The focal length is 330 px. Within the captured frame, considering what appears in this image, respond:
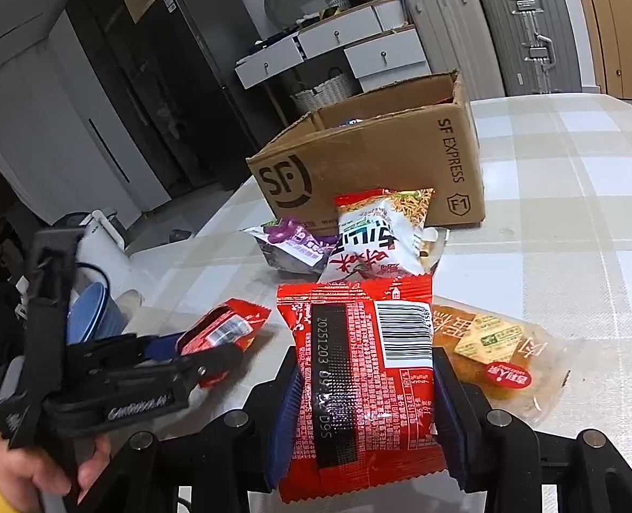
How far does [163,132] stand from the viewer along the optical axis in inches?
99.71

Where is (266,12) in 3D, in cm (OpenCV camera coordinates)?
(-43.1, -174.5, 188.0)

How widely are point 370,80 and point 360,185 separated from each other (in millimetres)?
1692

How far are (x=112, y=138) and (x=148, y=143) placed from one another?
0.571m

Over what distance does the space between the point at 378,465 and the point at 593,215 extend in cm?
26.5

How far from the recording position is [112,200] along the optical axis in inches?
124.45

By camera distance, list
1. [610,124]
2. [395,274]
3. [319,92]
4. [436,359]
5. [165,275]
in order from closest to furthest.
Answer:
[436,359] → [395,274] → [610,124] → [165,275] → [319,92]

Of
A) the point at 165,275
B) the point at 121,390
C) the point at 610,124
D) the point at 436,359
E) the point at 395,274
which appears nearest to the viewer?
the point at 436,359

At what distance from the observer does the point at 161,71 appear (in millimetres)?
2004

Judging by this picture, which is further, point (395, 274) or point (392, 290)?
point (395, 274)

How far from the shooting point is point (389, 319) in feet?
0.391

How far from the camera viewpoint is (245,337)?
0.261 metres

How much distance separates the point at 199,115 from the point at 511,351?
8.177 feet

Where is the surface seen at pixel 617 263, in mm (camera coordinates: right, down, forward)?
(216, 1, 164)

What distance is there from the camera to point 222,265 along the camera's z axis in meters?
0.437

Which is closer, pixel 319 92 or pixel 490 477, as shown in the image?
pixel 490 477

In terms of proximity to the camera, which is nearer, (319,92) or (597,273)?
(597,273)

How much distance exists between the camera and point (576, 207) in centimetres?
22.2

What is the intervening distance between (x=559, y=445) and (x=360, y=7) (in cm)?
190.2

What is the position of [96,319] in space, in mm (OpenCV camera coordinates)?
(-389, 100, 476)

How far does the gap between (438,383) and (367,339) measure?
32 mm

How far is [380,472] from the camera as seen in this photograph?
0.304ft

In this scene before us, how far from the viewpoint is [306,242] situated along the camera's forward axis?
0.270 metres
